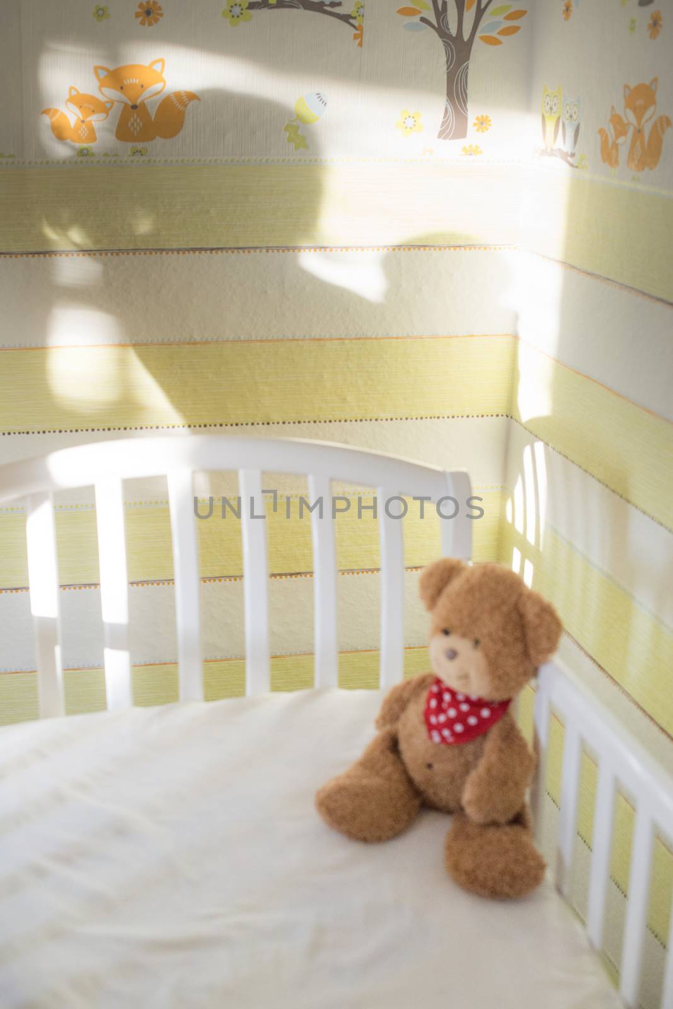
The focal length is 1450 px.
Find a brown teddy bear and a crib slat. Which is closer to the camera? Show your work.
Brown teddy bear: at (457, 734), depth ≈ 142.0 cm
Crib slat: at (185, 584), depth ≈ 167.3 cm
Depths: 142.0 < 167.3
Answer: brown teddy bear
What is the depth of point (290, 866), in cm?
139.9
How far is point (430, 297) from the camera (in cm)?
208.8
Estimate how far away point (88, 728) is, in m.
1.60
